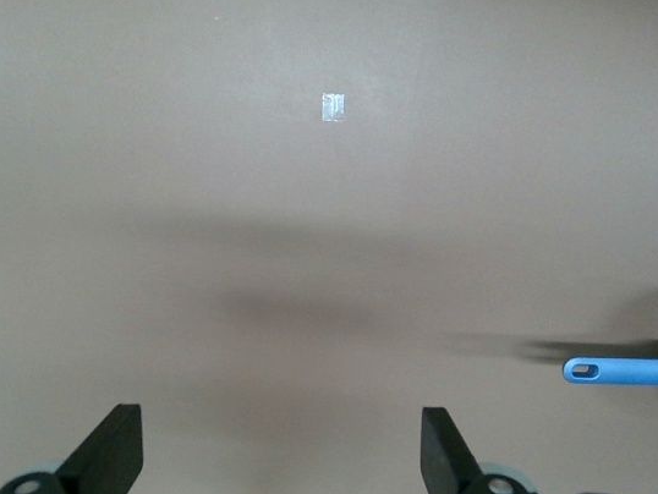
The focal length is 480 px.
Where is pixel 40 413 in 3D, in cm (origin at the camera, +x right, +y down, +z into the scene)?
(-37.6, 21.8, 60.5)

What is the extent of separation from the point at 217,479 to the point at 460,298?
0.401 m

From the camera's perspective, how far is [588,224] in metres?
0.575

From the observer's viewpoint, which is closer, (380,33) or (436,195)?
(380,33)

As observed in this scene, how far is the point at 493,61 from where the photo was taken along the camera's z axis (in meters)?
0.531

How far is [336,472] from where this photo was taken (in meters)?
0.636

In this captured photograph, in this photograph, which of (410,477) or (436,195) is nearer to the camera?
(436,195)

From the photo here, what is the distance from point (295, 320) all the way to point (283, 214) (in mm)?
134

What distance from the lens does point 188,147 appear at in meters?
0.538

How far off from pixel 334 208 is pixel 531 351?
0.309 m

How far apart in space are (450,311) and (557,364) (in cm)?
15.8

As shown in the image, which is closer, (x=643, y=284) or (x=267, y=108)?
(x=267, y=108)

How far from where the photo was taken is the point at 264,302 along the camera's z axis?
1.910 feet

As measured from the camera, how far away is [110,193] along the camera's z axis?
54.7 centimetres

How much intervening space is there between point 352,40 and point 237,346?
1.271 ft

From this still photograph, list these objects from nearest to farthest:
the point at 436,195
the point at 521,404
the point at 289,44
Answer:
the point at 289,44 → the point at 436,195 → the point at 521,404

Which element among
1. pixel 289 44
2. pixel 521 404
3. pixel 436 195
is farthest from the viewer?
pixel 521 404

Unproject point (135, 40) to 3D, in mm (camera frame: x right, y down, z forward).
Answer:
(-216, -230, 512)

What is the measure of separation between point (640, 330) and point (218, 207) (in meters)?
0.545

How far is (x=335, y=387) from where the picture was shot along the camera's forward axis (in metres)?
0.609

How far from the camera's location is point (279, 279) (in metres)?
0.576

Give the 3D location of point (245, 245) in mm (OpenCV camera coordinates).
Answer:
(-101, -2, 565)

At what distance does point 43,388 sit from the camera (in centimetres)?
59.8
